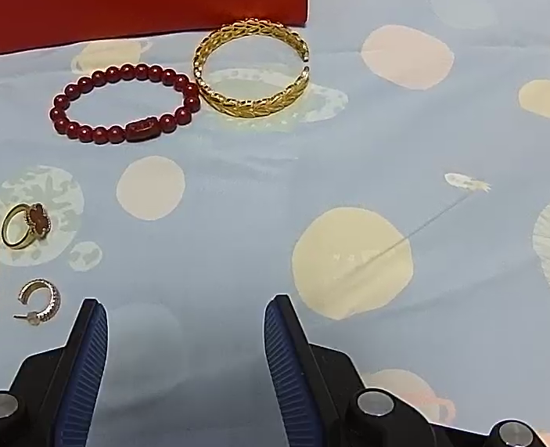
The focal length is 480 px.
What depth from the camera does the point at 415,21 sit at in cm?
24.2

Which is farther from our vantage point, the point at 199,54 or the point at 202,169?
the point at 199,54

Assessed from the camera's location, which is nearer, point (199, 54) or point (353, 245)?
point (353, 245)

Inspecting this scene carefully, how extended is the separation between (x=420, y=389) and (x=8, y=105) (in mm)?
234

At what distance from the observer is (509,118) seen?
21.1 centimetres

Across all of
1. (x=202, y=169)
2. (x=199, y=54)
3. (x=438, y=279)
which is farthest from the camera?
(x=199, y=54)

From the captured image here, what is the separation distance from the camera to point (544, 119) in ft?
0.69

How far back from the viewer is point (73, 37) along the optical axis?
0.23 metres

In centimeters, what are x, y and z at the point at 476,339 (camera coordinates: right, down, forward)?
(7.6, 4.3, 16.6)

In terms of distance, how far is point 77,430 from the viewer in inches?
3.26

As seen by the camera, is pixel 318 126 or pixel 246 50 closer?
pixel 318 126

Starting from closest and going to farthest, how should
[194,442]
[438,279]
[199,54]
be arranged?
1. [194,442]
2. [438,279]
3. [199,54]

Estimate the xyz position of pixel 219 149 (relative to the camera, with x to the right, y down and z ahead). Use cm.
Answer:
(-2.4, -3.2, 20.6)

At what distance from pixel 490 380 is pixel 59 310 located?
16.5cm

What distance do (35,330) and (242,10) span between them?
0.587 feet

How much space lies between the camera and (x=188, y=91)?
0.714 ft

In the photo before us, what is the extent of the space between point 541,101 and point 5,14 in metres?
0.28

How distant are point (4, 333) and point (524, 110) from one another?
0.26m

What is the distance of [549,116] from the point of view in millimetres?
211

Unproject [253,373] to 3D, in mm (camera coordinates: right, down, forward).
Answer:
(-6, 52, 164)

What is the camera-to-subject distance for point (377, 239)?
0.18 metres

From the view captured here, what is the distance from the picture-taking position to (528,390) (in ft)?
0.51

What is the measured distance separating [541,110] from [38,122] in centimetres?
25.2
